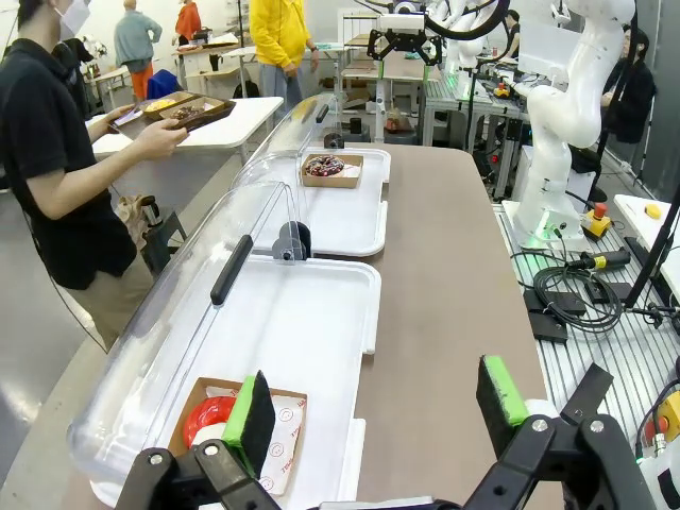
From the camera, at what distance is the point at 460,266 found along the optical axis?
0.661 m

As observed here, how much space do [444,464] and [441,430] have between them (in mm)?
46

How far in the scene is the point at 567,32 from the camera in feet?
5.855

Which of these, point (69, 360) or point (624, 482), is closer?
point (624, 482)

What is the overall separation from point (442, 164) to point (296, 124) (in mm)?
442

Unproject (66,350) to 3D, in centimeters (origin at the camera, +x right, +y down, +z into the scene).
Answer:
(-134.7, 44.2, 153.4)

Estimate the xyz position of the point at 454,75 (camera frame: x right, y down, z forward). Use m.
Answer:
(0.887, -1.422, 2.649)

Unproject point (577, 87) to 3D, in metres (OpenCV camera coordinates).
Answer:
(0.535, -0.388, 0.688)

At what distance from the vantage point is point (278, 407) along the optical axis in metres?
0.432

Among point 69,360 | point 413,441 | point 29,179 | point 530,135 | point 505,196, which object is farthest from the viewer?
point 505,196

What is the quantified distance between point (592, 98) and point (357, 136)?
83.95 inches

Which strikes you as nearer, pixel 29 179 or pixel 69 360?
pixel 29 179

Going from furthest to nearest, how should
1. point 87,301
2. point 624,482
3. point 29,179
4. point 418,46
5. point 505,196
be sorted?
point 505,196, point 87,301, point 418,46, point 29,179, point 624,482

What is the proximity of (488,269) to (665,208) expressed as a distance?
928mm

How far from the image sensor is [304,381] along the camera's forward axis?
1.564ft

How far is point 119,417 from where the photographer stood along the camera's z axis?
28.0 centimetres

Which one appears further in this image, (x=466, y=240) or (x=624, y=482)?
(x=466, y=240)

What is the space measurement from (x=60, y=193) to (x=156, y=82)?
3.107m

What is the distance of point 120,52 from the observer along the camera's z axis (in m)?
3.378

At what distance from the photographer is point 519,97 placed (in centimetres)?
220.3

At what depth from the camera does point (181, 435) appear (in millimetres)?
393

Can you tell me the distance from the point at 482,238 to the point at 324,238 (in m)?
0.312

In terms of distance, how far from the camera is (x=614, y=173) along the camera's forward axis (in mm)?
3095
